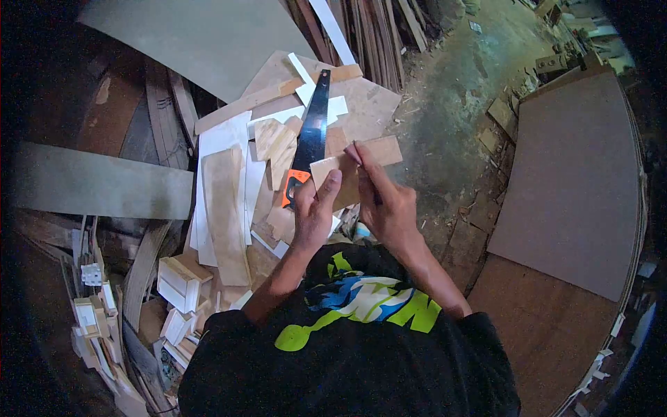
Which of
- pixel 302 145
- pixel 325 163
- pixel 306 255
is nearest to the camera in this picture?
pixel 325 163

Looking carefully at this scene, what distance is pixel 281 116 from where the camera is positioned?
2.109ft

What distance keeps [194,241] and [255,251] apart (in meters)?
0.26

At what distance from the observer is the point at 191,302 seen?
578 millimetres

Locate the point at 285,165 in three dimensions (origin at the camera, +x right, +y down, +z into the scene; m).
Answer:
(-0.166, -0.141, 0.643)

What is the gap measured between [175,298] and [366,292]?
0.69 metres

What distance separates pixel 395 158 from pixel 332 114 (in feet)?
0.81

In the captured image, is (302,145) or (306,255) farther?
(302,145)

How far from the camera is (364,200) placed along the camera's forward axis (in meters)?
0.27

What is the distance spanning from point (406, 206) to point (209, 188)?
0.64 meters

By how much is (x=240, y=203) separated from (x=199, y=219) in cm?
19.4

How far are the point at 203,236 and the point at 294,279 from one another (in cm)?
54.4

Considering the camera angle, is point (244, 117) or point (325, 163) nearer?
point (325, 163)

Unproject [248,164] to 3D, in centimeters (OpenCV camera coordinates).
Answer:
(-30.0, -15.2, 65.6)

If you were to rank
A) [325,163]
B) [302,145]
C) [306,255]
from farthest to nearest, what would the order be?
[302,145]
[306,255]
[325,163]

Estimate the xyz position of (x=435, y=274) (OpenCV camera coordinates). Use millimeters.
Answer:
(154, 101, 305)

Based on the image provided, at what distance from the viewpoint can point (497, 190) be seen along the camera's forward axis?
1.27m

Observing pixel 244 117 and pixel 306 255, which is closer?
pixel 306 255

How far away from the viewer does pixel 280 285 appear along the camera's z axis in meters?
0.32

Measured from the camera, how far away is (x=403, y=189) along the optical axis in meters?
0.25

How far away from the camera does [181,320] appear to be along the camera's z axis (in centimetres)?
52.6

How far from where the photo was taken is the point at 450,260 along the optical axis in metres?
1.33

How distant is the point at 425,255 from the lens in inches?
11.81
